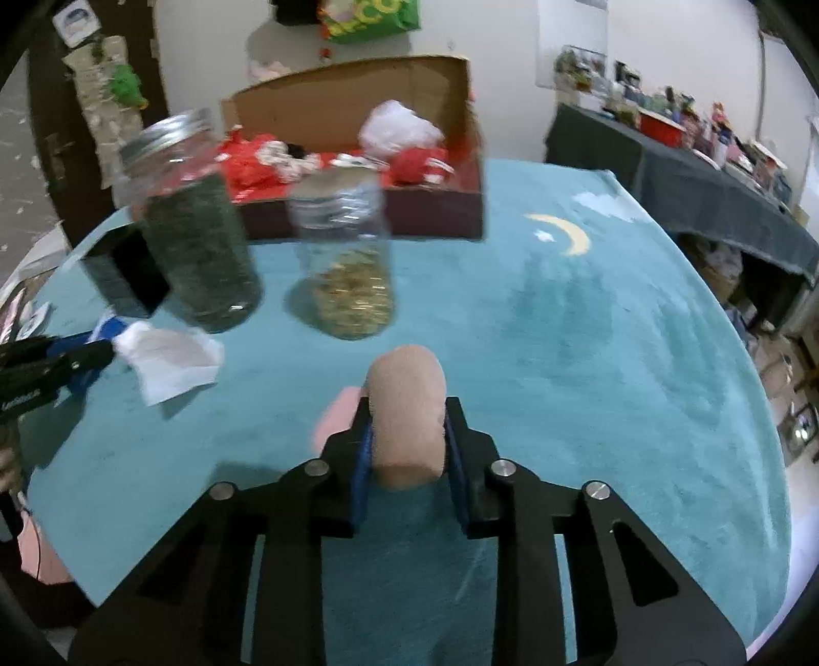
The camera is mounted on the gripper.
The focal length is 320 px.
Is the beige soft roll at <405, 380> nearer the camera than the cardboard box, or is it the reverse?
The beige soft roll
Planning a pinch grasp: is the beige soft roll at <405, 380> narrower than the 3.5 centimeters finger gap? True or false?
True
